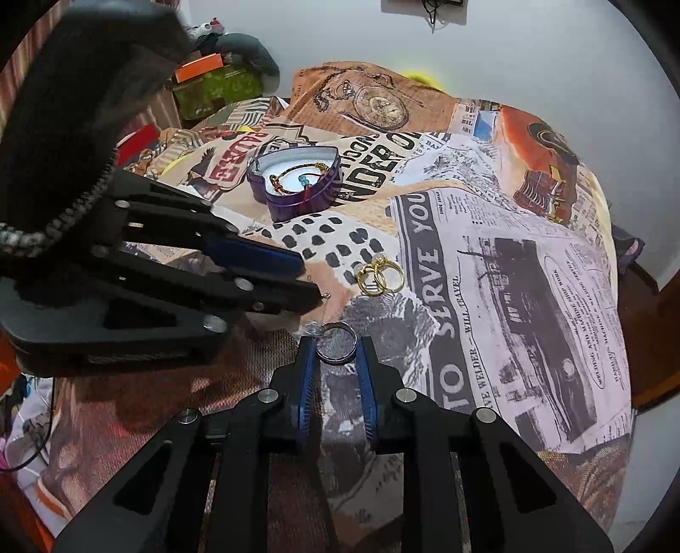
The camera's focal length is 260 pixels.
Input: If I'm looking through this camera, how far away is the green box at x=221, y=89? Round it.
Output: approx. 115 centimetres
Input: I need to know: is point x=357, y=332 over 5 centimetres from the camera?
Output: yep
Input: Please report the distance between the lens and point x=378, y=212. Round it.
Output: approx. 19 centimetres
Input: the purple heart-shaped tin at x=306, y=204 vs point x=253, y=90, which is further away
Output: point x=253, y=90
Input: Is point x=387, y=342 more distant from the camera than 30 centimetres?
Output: nope
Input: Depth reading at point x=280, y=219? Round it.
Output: approx. 24 centimetres
